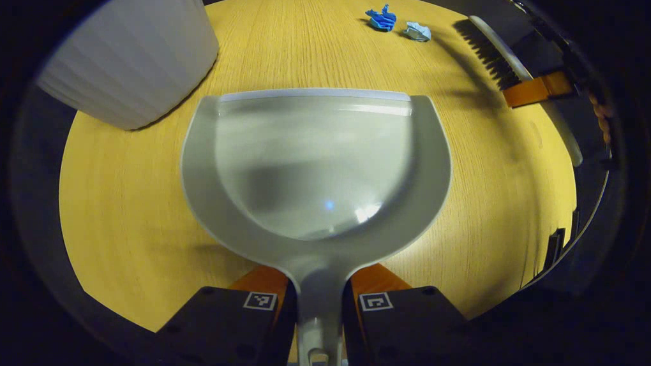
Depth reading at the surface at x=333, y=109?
about 16.4 centimetres

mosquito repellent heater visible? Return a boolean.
false

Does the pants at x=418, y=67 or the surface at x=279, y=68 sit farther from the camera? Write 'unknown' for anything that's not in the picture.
unknown

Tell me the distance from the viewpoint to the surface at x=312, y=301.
about 9.3 centimetres

